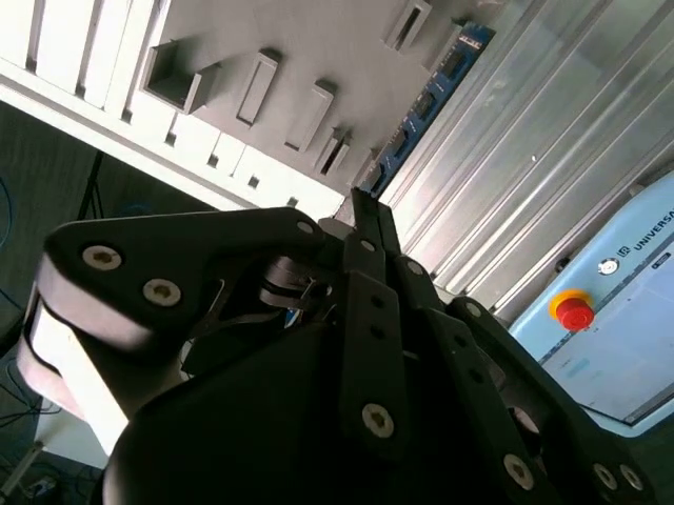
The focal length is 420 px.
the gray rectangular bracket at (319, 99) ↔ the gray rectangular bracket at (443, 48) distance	10 centimetres
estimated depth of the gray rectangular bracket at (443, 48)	29 centimetres
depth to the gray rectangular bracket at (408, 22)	28 centimetres
